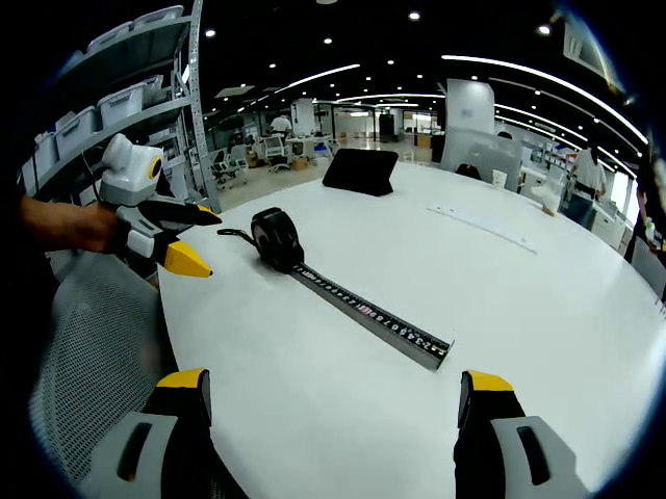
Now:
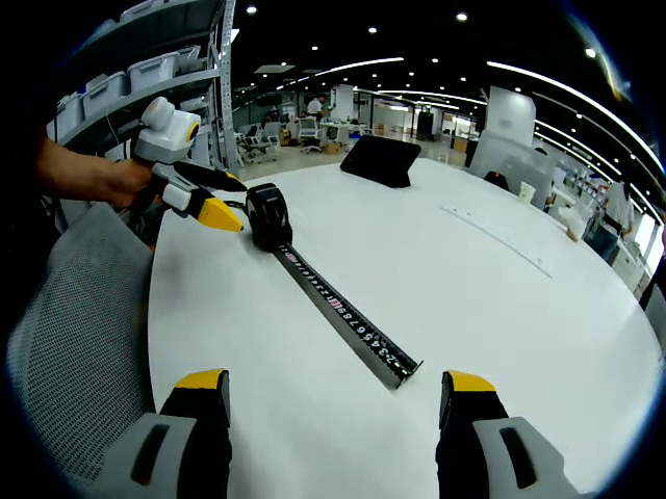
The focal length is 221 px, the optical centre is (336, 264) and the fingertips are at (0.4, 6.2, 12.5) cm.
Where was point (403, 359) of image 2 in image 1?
[437, 343]
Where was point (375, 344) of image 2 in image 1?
[410, 337]
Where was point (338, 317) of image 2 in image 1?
[372, 321]
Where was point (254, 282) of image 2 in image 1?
[279, 304]
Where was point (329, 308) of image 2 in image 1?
[361, 315]
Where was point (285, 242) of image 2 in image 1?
[299, 262]
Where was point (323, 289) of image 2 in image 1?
[349, 299]
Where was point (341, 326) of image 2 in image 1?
[376, 328]
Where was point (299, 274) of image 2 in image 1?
[321, 290]
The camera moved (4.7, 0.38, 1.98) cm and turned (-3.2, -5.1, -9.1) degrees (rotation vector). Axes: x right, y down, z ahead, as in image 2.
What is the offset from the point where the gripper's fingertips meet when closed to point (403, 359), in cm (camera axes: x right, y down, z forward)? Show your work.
In image 1: (437, 343)
Lens distortion: too large to triangulate
Depth ≈ 16.7 cm
Right of the camera ≈ 5.6 cm
Down from the camera ≈ 8.0 cm
From the fingertips = (right, down, depth) - fingertips = (5.6, 8.0, 16.7) - (0.4, 6.2, 12.5) = (5.2, 1.8, 4.2) cm
Is that point where the fingertips would close? no
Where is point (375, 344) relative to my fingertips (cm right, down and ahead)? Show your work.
In image 1: (410, 337)
Lens distortion: too large to triangulate
Depth ≈ 18.2 cm
Right of the camera ≈ 3.4 cm
Down from the camera ≈ 7.0 cm
From the fingertips = (right, down, depth) - fingertips = (3.4, 7.0, 18.2) - (0.4, 6.2, 12.5) = (3.0, 0.8, 5.7) cm
Is that point where the fingertips would close? no
